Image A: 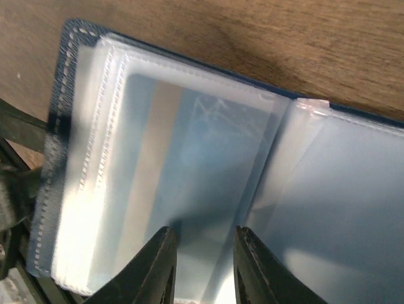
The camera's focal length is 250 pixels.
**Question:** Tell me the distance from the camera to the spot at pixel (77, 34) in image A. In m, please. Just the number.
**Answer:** 0.077

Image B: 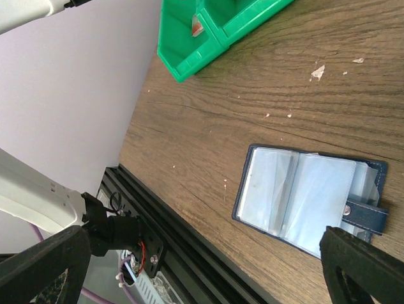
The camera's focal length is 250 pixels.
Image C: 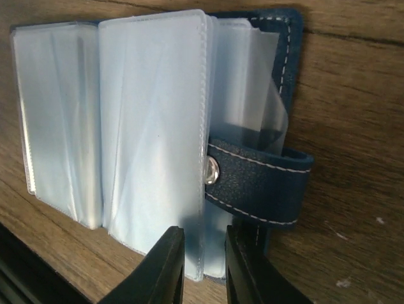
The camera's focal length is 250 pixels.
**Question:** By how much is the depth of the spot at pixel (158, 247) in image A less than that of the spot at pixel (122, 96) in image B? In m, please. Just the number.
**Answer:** 0.643

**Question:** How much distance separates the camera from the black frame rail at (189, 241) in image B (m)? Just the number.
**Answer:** 0.398

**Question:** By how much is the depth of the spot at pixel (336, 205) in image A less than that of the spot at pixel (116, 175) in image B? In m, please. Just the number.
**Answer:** 0.594

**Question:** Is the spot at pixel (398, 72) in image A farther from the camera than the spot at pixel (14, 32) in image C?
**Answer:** nope

